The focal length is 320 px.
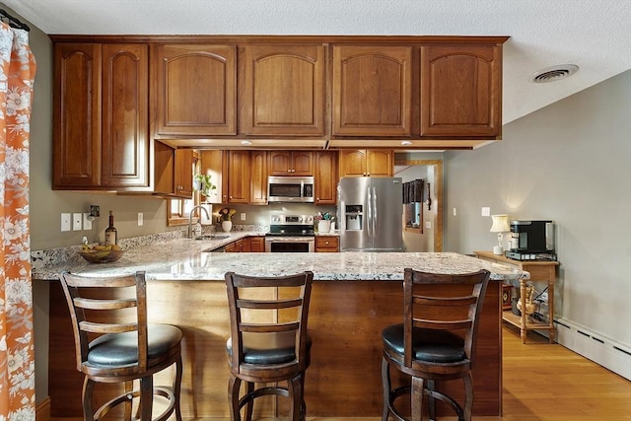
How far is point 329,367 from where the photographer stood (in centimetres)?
195

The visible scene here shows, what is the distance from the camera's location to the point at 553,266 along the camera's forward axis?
3104 mm

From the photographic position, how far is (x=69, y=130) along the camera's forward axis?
2098 mm

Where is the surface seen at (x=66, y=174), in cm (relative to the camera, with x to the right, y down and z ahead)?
(-160, -23, 208)

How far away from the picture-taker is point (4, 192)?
1573 mm

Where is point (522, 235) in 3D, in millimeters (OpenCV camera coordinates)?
(2071, 247, 3246)

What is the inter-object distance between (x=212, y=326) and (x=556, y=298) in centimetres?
328

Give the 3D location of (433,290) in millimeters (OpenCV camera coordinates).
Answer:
(688, 467, 1892)

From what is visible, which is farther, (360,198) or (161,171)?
(360,198)

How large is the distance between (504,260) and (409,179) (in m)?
4.13

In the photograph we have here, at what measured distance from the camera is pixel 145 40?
210 cm

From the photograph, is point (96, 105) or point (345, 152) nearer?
point (96, 105)

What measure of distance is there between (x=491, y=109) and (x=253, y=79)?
155 cm

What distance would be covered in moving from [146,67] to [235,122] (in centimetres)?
68

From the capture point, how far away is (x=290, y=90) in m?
2.11

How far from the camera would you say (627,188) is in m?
2.56

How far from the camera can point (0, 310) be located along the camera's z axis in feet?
4.97

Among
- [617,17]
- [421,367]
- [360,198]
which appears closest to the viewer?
[421,367]

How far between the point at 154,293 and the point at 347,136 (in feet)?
5.02

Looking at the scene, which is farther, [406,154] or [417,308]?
[406,154]

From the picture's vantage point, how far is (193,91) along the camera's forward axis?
6.92 ft

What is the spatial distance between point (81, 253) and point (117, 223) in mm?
673

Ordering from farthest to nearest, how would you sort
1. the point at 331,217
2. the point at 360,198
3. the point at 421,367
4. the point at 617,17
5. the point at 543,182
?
the point at 331,217, the point at 360,198, the point at 543,182, the point at 617,17, the point at 421,367
